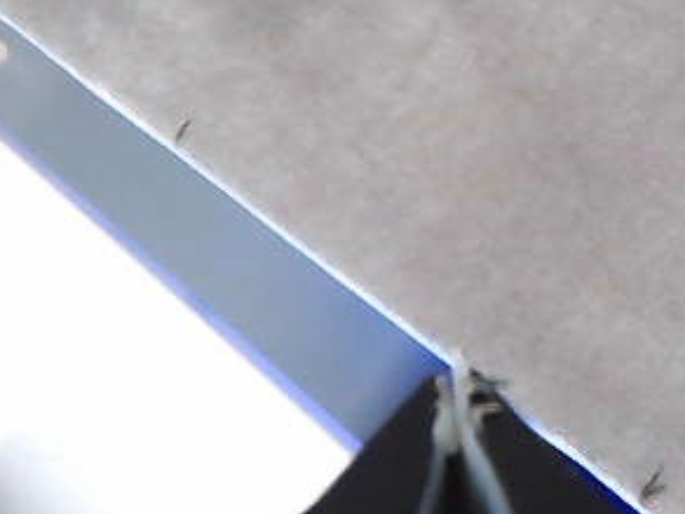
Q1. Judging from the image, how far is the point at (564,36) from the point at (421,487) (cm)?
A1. 26.6 cm.

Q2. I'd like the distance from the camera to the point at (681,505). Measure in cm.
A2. 28.8 cm.

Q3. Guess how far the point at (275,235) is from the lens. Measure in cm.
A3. 38.0 cm.

